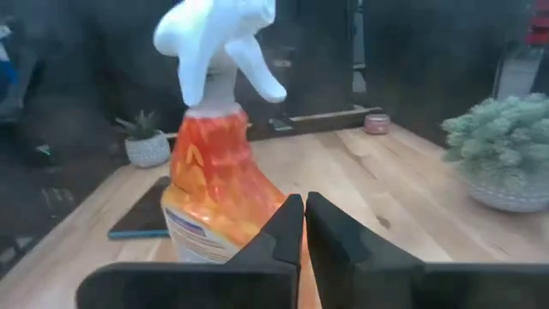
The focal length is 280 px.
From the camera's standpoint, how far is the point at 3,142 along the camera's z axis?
49.4 cm

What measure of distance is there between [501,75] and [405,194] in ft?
0.869

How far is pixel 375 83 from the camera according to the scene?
808 millimetres

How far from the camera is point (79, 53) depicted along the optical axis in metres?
0.608

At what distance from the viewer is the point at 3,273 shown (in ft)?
1.145

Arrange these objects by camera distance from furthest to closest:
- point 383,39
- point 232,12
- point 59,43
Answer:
point 383,39 > point 59,43 > point 232,12

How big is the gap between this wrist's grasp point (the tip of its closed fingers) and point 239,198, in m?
0.077

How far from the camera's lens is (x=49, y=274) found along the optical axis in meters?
0.346

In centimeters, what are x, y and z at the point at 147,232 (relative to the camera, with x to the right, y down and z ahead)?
(-18.5, 10.9, 40.1)

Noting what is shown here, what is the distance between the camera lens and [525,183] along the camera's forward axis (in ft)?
1.038

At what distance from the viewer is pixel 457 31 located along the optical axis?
52.7cm

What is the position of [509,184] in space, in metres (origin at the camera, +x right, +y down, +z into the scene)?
(0.277, 0.034, 0.326)

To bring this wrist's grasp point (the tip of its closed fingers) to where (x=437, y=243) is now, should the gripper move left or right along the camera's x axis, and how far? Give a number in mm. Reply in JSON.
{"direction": "right", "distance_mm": 182}

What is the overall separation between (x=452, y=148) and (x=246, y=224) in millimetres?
343

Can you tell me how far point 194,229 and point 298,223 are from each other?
12.6 centimetres

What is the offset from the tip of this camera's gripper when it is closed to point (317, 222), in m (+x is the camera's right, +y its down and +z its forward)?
(0.002, 0.001, -0.026)

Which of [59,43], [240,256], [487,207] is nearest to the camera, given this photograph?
[240,256]

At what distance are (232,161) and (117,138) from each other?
62.7 cm

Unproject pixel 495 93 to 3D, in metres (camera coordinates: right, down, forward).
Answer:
(0.380, -0.108, 0.476)

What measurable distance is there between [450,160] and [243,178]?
0.345 meters

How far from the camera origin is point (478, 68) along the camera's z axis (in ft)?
1.642

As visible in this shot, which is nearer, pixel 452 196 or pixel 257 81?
pixel 257 81

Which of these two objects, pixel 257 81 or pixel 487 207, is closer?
pixel 257 81

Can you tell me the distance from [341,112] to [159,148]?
51.8 centimetres

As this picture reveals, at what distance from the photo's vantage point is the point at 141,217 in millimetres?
436

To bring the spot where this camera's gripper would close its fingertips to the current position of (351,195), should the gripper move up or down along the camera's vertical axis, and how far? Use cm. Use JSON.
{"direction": "down", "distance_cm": 4.4}

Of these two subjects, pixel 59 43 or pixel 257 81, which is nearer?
pixel 257 81
